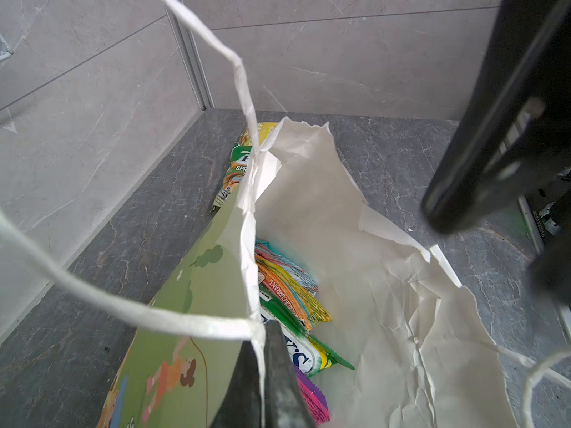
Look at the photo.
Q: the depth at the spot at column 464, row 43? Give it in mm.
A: ~505 mm
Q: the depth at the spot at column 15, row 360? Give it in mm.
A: ~317 mm
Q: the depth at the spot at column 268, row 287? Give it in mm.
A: ~221 mm
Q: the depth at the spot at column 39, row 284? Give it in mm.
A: ~386 mm
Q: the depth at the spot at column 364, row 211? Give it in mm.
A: ~215 mm
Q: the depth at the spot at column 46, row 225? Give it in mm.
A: ~389 mm
